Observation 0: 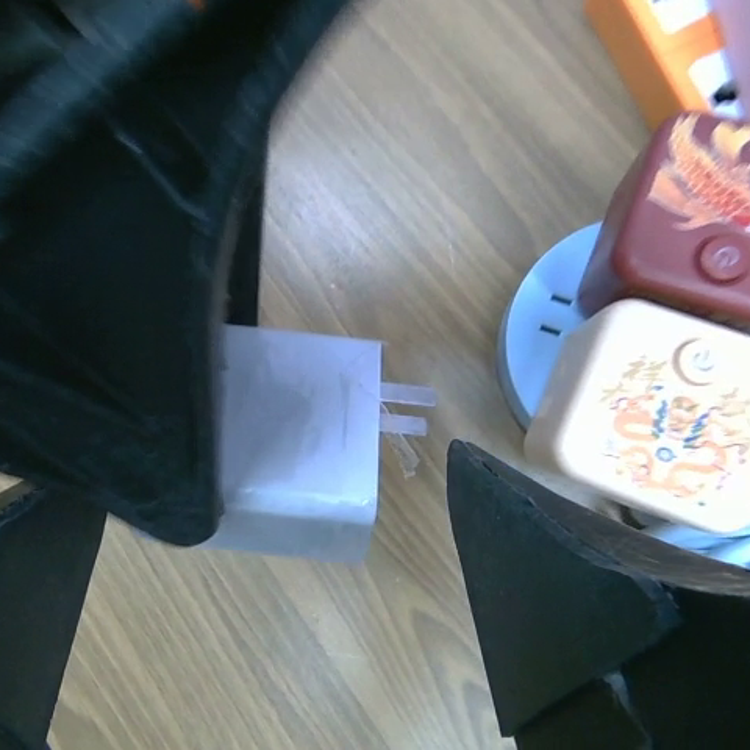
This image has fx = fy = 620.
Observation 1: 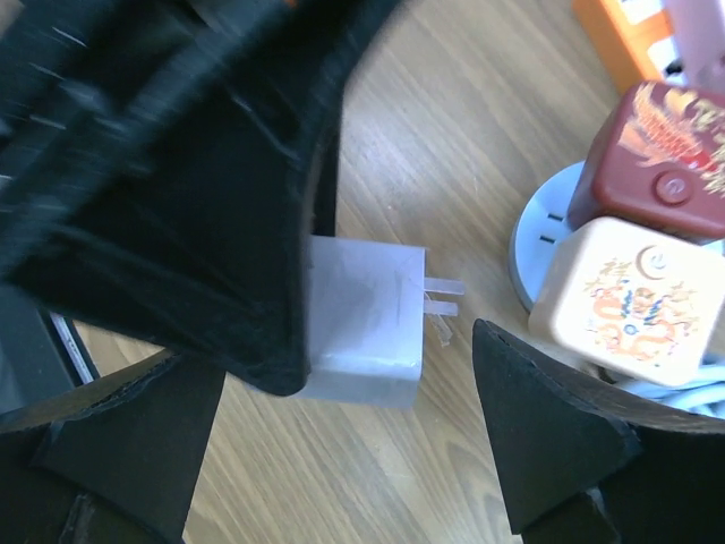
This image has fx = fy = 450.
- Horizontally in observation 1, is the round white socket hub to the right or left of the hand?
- right
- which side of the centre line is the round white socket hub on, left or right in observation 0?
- right
